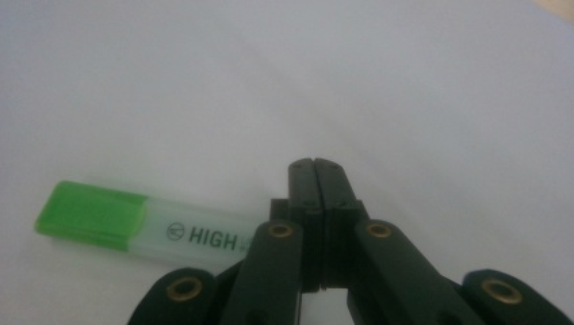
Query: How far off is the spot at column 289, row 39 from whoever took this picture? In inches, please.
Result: 7
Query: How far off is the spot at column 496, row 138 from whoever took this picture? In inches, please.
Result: 6
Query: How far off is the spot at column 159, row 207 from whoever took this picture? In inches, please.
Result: 5
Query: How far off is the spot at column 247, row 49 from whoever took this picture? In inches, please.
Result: 7
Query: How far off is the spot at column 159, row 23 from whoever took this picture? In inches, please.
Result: 7
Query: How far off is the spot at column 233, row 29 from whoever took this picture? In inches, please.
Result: 7
